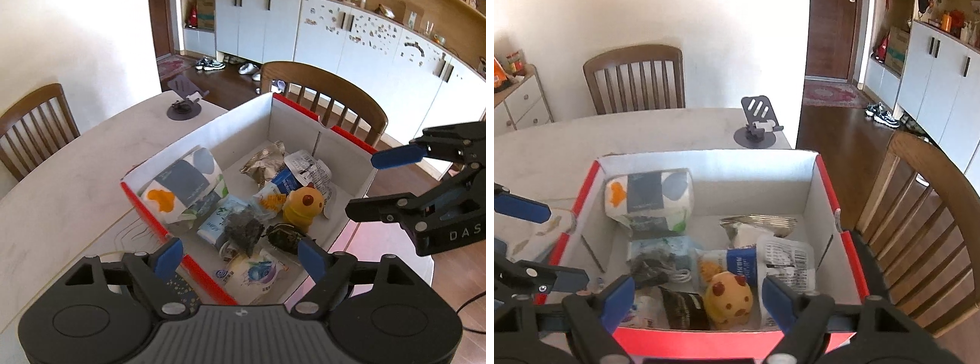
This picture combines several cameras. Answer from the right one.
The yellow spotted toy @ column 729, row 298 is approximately 4.7 cm in width.
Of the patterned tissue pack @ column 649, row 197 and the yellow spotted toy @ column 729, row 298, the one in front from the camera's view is the yellow spotted toy.
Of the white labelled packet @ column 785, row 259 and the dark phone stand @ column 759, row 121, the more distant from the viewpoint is the dark phone stand.
